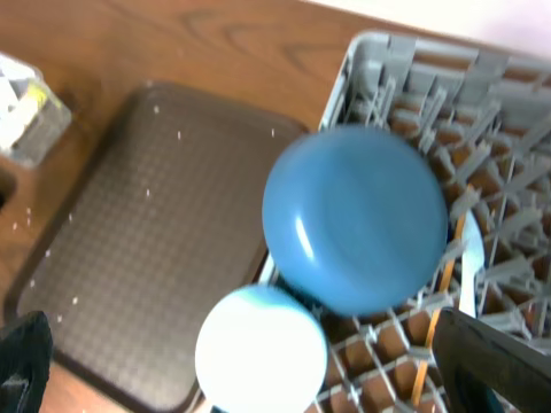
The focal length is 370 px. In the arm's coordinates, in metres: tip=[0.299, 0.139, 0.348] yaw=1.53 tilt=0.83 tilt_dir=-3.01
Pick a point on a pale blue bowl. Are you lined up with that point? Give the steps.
Pale blue bowl: pixel (260, 349)
Where the gripper would land if it went straight down: (296, 351)
Gap right in the image ≈ -0.029 m
Gap up in the image ≈ 0.001 m
Image right, in the arm's axes = (cos(yaw), sin(yaw)) = (cos(1.53), sin(1.53)) = (0.041, 0.999)
Image up, in the arm's axes = (-sin(yaw), cos(yaw)) = (-0.999, 0.041)
Move = gap right × image right + gap up × image up = -0.029 × (0.041, 0.999) + 0.001 × (-0.999, 0.041) = (-0.002, -0.029) m
New position = tip + move = (0.299, 0.139) + (-0.002, -0.029) = (0.297, 0.110) m
Distance to move = √((-0.002)² + (-0.029)²) = 0.029 m
Lined up (within 0.02 m)? 0.029 ≥ 0.02, so no
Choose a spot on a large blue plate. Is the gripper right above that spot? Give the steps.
Large blue plate: pixel (354, 218)
Where the gripper would land if it went straight down: (296, 351)
Gap right in the image ≈ 0.056 m
Gap up in the image ≈ 0.114 m
Image right, in the arm's axes = (cos(yaw), sin(yaw)) = (cos(1.53), sin(1.53)) = (0.041, 0.999)
Image up, in the arm's axes = (-sin(yaw), cos(yaw)) = (-0.999, 0.041)
Move = gap right × image right + gap up × image up = 0.056 × (0.041, 0.999) + 0.114 × (-0.999, 0.041) = (-0.112, 0.061) m
New position = tip + move = (0.299, 0.139) + (-0.112, 0.061) = (0.187, 0.200) m
Distance to move = √((-0.112)² + 0.061²) = 0.128 m
Lined up (within 0.02 m)? 0.128 ≥ 0.02, so no
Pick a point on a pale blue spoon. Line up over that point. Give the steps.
Pale blue spoon: pixel (468, 258)
Where the gripper would land if it went straight down: (296, 351)
Gap right in the image ≈ 0.182 m
Gap up in the image ≈ 0.095 m
Image right, in the arm's axes = (cos(yaw), sin(yaw)) = (cos(1.53), sin(1.53)) = (0.041, 0.999)
Image up, in the arm's axes = (-sin(yaw), cos(yaw)) = (-0.999, 0.041)
Move = gap right × image right + gap up × image up = 0.182 × (0.041, 0.999) + 0.095 × (-0.999, 0.041) = (-0.087, 0.186) m
New position = tip + move = (0.299, 0.139) + (-0.087, 0.186) = (0.212, 0.325) m
Distance to move = √((-0.087)² + 0.186²) = 0.205 m
Lined up to begin with (within 0.02 m)? 0.205 ≥ 0.02, so no
